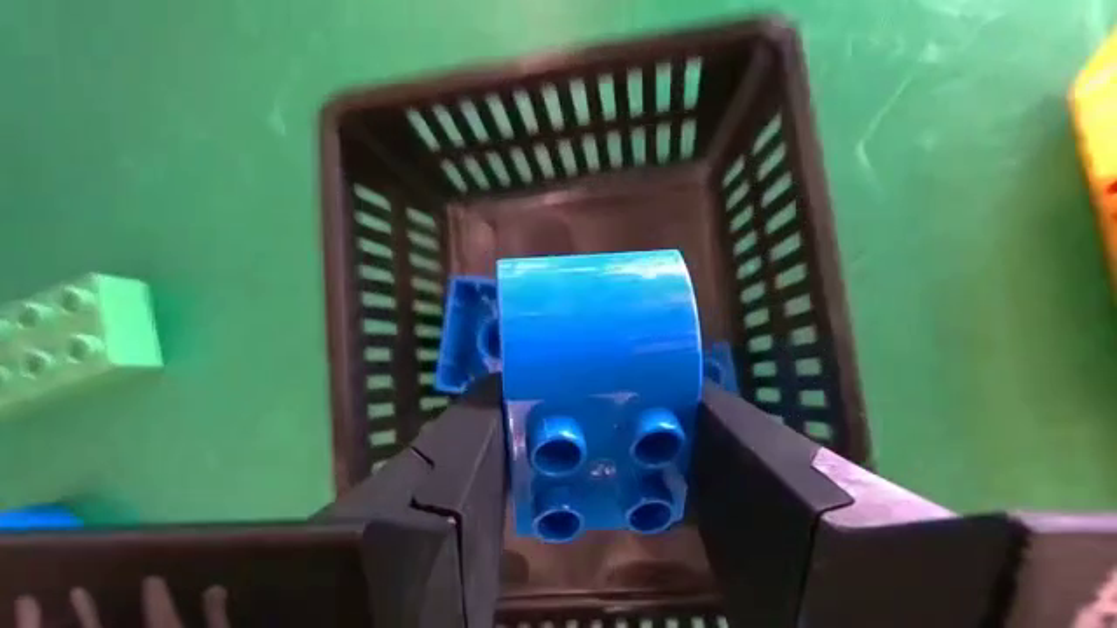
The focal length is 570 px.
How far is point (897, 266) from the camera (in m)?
0.162
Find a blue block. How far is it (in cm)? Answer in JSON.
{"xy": [594, 377], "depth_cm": 8.5}
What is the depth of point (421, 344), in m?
0.158
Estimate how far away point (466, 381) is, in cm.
15.5
